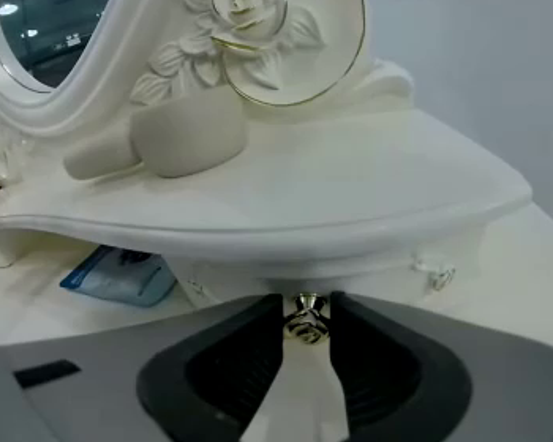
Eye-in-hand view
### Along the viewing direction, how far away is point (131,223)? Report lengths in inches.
4.2 inches from the camera.

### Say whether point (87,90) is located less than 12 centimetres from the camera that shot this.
no

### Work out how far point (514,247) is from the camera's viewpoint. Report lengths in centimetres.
13.9 centimetres or so.

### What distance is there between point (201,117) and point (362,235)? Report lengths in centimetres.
It comes to 10.3 centimetres.

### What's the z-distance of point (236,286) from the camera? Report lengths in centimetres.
About 12.3 centimetres from the camera.

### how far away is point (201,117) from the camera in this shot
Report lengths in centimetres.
The camera is 12.0 centimetres from point (201,117).

